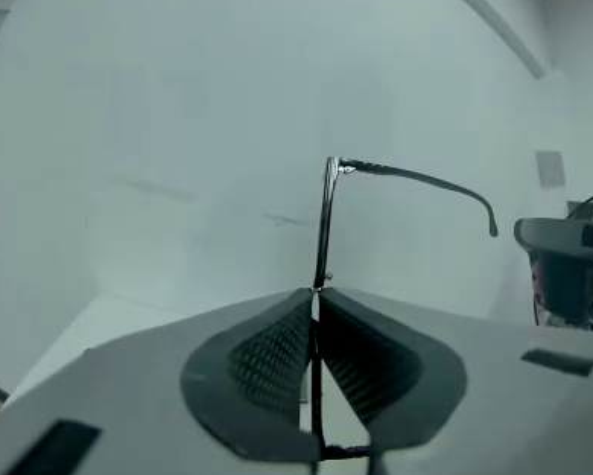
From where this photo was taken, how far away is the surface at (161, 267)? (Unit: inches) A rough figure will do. 20 inches
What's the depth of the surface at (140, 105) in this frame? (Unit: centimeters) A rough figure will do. 40 centimeters
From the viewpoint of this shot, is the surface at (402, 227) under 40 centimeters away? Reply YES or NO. NO
